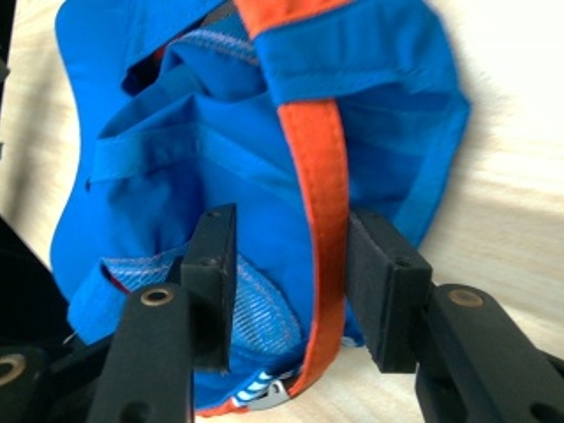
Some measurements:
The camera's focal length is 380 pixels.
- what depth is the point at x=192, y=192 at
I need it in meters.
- 0.176 meters
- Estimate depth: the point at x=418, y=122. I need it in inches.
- 3.8 inches
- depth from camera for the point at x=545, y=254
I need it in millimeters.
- 98 millimeters
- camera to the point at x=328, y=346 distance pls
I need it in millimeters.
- 108 millimeters
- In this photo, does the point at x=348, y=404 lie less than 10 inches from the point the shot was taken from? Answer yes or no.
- yes
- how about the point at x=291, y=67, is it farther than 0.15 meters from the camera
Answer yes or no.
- no
